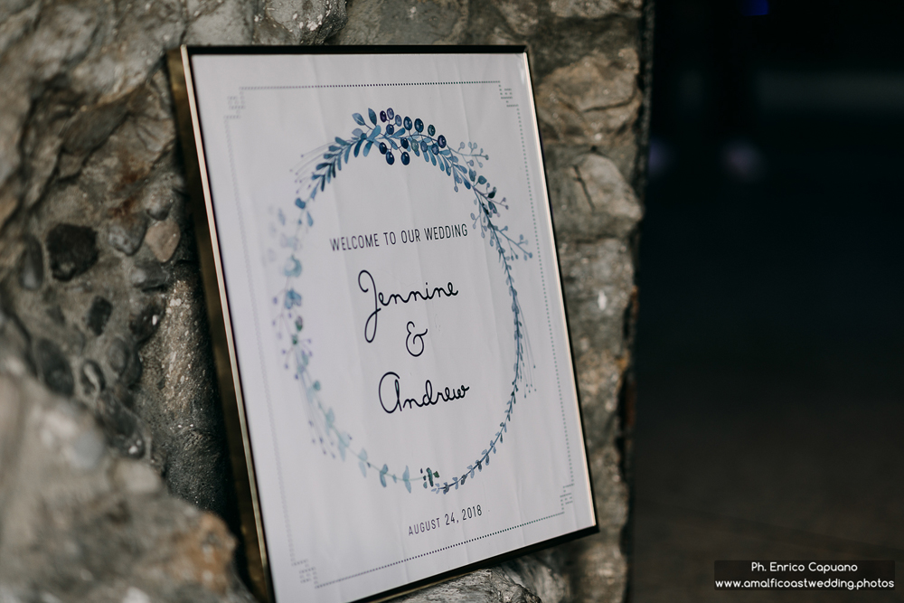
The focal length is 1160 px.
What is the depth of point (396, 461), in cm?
80.0
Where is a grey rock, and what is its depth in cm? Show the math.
Pixel: (591, 98)
Opposite edges: (543, 127), (639, 70)
Apparent span = √((639 - 543)² + (127 - 70)²) = 112 px
Physical span ≈ 10.0 cm
Distance = focal length · physical span / apparent span = 1160 · 10.0 / 112 = 103.6 cm
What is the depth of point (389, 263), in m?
0.817
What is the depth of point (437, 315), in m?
0.839
